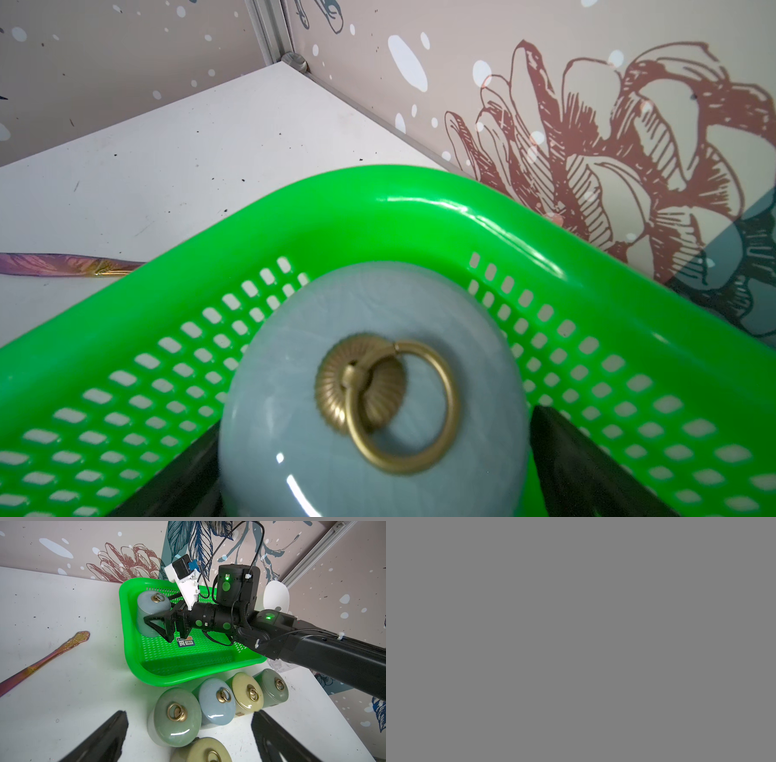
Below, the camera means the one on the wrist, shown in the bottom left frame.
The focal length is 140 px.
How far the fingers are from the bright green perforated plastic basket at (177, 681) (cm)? 13.9
